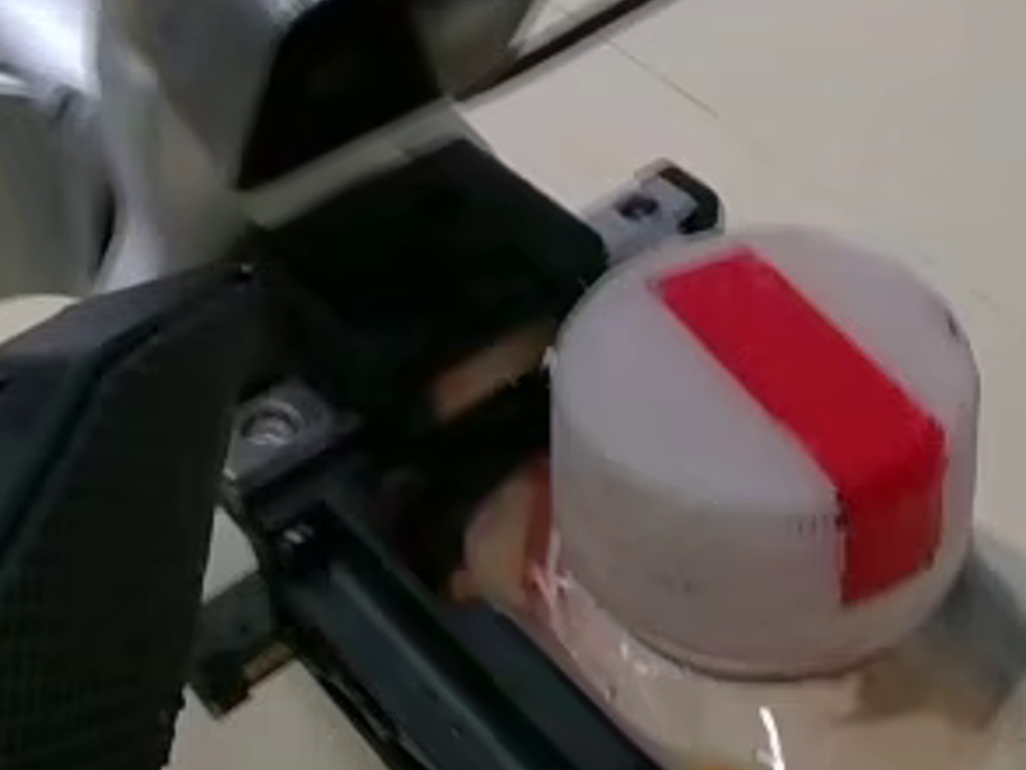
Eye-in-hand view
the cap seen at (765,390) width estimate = 3.8cm
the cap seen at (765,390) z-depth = 12.3cm
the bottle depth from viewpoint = 11.5cm
